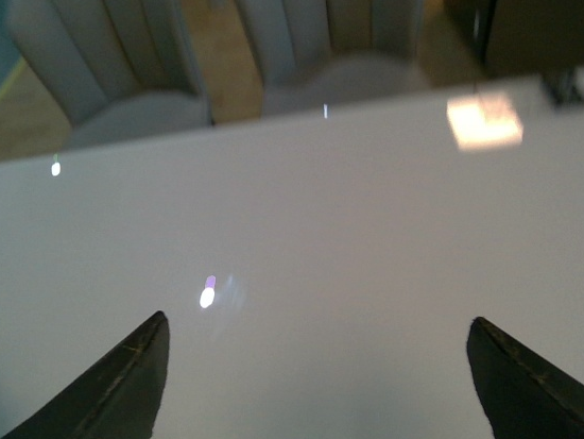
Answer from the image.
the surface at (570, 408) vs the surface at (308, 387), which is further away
The surface at (308, 387).
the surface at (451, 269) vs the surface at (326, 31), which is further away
The surface at (326, 31).
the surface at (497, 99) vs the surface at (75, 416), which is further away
The surface at (497, 99).
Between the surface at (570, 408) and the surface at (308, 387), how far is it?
~14.2 inches.
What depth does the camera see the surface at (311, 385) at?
~15.9 inches.
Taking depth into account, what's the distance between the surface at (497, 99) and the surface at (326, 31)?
~25.7 inches.
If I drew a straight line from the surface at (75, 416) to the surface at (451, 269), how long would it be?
~17.7 inches.
